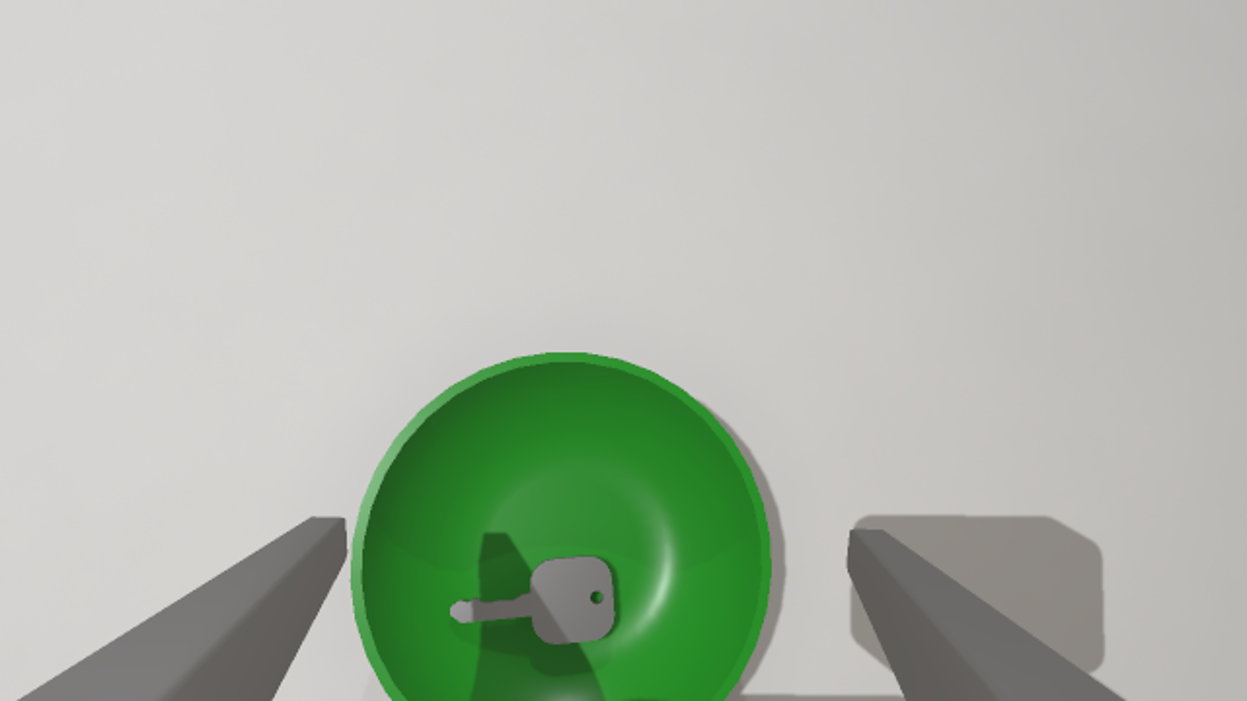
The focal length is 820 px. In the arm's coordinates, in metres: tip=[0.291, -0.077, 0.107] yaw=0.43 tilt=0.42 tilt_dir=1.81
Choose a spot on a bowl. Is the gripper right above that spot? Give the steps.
Bowl: pixel (556, 495)
Going straight down, the gripper lands at: (575, 526)
Offset right in the picture ≈ -0.007 m
Offset up in the picture ≈ 0.010 m
Picture right, in the arm's axes = (cos(yaw), sin(yaw)) = (cos(0.43), sin(0.43)) = (0.909, 0.417)
Picture up, in the arm's axes = (-sin(yaw), cos(yaw)) = (-0.417, 0.909)
Move = offset right × picture right + offset up × picture up = -0.007 × (0.909, 0.417) + 0.010 × (-0.417, 0.909) = (-0.011, 0.006) m
New position = tip + move = (0.291, -0.077) + (-0.011, 0.006) = (0.280, -0.071) m
Distance to move = √((-0.011)² + 0.006²) = 0.013 m
Lined up (within 0.02 m)? 0.013 < 0.02, so yes
